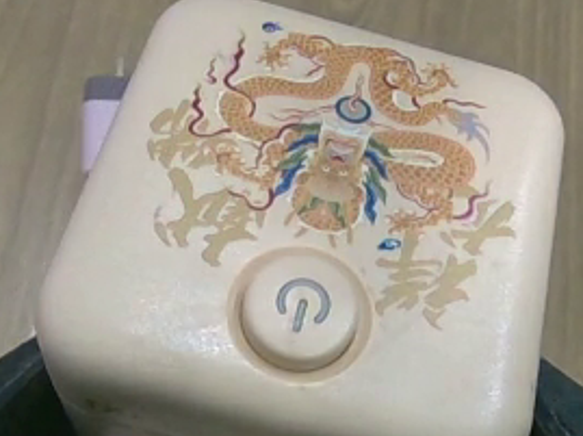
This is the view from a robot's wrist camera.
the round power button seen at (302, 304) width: 0.013 metres
